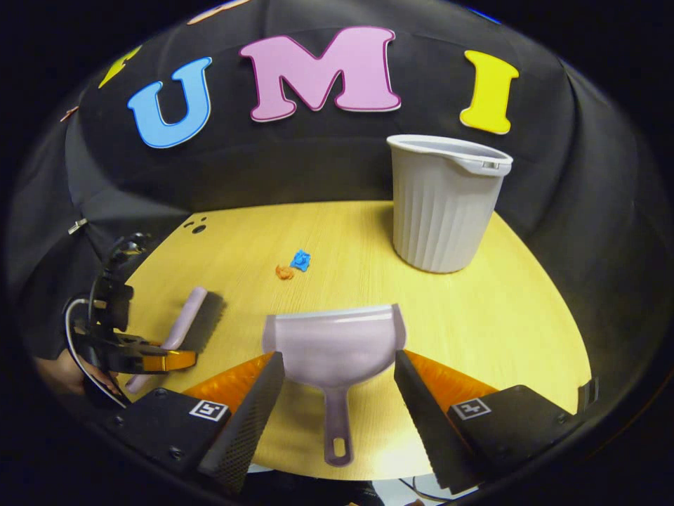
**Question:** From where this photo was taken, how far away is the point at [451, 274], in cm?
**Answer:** The depth is 40.5 cm.

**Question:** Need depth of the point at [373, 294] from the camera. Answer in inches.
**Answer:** The depth is 15.2 in.

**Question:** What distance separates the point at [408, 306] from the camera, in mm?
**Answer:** Around 357 mm.

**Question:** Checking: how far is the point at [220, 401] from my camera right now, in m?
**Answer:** It's roughly 0.073 m from the lens.

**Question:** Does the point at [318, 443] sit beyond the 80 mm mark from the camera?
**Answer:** Yes

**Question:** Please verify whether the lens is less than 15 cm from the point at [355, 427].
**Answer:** No

